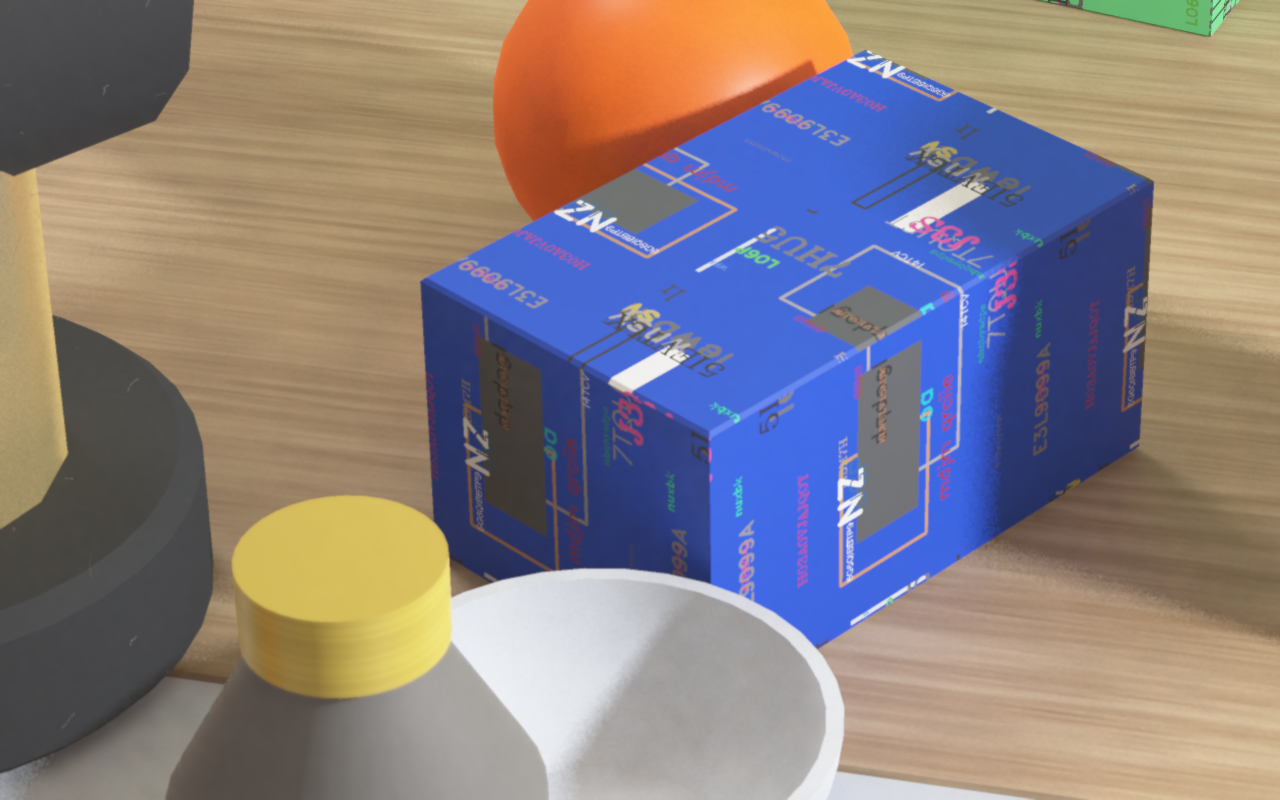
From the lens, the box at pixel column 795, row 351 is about 76.2 centimetres away.
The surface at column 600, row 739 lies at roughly 76.0 centimetres from the camera.
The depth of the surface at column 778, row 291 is 77.9 centimetres.
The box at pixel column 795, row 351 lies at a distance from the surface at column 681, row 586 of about 4.7 centimetres.
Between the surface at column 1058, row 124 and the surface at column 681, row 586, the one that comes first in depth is the surface at column 681, row 586.
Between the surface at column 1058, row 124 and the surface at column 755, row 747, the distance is 25.0 centimetres.
